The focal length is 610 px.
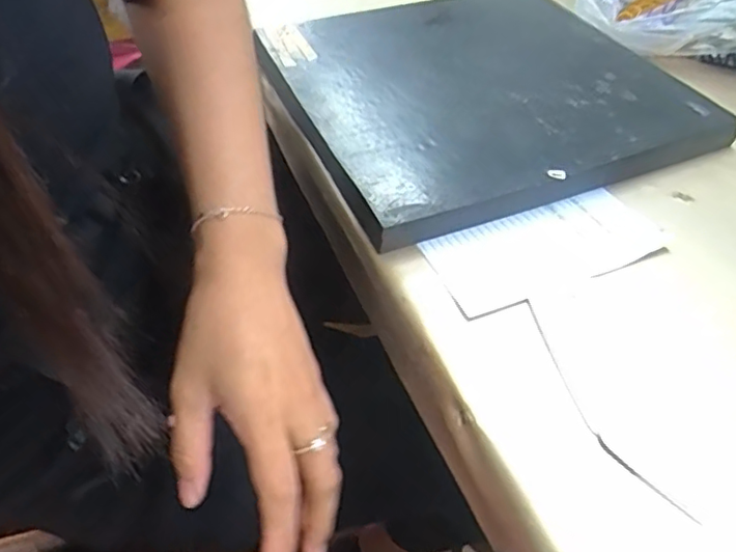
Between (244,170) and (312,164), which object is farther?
(312,164)

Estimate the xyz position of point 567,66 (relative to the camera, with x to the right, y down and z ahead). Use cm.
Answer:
(17.5, -18.3, 52.2)

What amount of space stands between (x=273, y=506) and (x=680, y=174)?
0.360 m

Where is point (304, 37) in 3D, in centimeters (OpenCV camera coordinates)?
(-5.8, -21.5, 54.2)

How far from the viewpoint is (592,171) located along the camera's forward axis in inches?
16.37

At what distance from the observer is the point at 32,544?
53.7 centimetres

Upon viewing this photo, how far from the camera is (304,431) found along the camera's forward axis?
30.9 centimetres

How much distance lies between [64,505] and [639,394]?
0.379 m

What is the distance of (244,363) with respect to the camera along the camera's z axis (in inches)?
11.78

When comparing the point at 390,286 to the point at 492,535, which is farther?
the point at 390,286

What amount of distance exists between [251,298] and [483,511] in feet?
0.517

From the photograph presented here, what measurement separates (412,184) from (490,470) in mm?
190

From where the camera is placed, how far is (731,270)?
0.377 meters

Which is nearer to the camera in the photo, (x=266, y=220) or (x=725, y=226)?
(x=266, y=220)

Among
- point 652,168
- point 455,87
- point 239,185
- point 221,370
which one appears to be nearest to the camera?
point 221,370

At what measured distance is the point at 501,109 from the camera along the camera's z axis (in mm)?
474

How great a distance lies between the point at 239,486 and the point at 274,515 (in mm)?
108

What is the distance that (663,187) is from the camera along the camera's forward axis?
1.419 ft

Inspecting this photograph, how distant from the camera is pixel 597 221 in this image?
41.1 cm

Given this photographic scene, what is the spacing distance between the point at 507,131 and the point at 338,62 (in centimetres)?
16.6

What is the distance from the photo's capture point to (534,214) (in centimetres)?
41.5

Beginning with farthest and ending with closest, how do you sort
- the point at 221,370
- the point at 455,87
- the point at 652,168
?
1. the point at 455,87
2. the point at 652,168
3. the point at 221,370

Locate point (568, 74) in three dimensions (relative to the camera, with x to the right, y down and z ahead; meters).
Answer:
(0.171, -0.173, 0.511)
